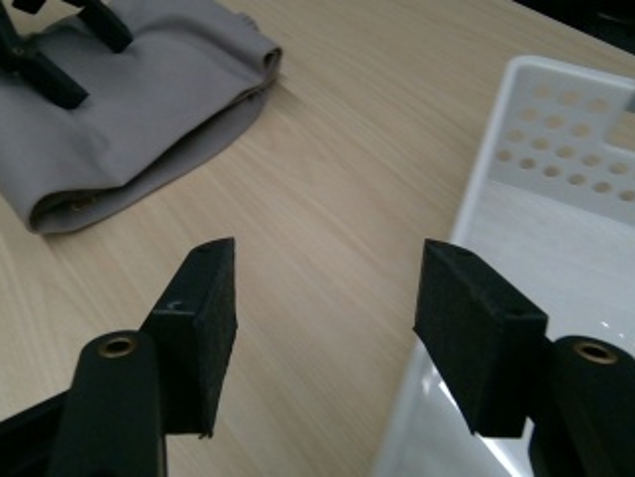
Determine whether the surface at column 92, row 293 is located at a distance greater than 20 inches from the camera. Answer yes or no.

no

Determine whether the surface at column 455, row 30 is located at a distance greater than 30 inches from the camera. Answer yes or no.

no

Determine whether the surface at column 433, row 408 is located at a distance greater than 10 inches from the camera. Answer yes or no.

no

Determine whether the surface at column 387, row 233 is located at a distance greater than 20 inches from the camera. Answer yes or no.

no

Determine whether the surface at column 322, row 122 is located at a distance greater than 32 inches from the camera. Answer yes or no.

no

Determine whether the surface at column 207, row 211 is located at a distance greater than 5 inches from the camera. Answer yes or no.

yes

